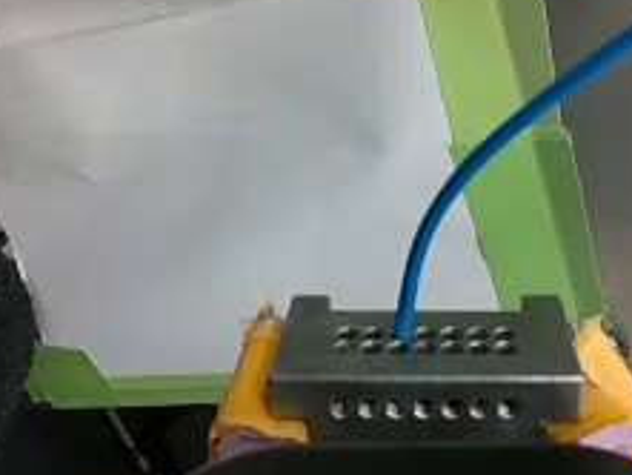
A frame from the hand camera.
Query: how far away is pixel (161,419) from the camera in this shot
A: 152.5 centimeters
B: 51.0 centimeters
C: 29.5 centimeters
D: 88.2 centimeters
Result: D
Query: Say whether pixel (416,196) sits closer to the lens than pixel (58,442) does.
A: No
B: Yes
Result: B
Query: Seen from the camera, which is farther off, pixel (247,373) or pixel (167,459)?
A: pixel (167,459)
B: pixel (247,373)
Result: A
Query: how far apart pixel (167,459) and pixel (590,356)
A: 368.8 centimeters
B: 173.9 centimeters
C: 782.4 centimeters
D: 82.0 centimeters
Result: D
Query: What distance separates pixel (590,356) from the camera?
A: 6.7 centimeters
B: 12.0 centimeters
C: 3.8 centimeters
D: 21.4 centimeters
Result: B
